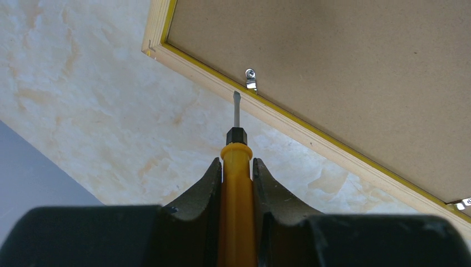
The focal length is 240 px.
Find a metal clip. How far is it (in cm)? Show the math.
Pixel: (249, 72)
Edge pixels: (249, 68), (251, 89)
Size in pixels = √((251 − 249)² + (89 − 68)²) = 21 px
Physical size ≈ 1.7 cm
Distance from the camera = focal length × physical size ÷ size in pixels = 240 × 1.7 ÷ 21 = 19.4 cm
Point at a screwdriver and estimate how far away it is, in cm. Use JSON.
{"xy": [237, 251], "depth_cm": 9.1}
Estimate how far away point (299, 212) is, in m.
0.076
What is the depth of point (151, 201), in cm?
34.9
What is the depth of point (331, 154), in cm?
21.3
